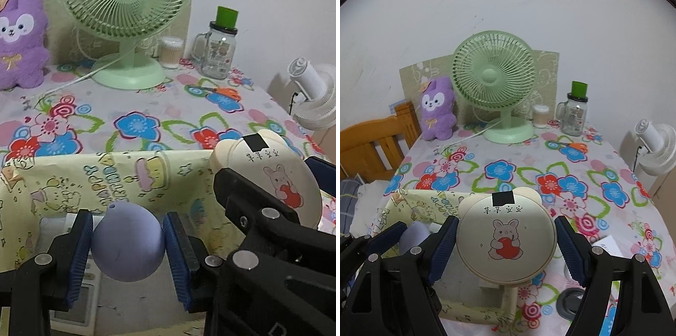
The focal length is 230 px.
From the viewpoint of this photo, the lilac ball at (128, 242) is 99 mm away.
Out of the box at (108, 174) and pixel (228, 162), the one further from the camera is the box at (108, 174).
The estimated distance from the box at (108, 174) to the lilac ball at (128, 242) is 105 mm.
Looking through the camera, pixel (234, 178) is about 105 mm away.
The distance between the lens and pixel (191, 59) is 618 mm.
